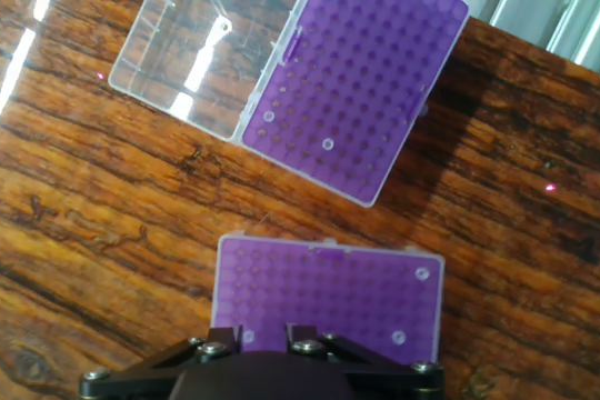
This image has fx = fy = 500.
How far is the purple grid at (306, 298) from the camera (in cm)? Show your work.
Physical span ~ 12.4 cm
Edge pixels: (215, 291), (438, 309)
Span in pixels = sqrt((438 - 215)**2 + (309 - 291)**2) = 224 px
Distance = focal length * physical span / span in pixels = 500 * 12.4 / 224 = 27.7 cm
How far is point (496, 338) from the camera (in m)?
0.314
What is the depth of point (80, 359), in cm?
32.4
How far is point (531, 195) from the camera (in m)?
0.311
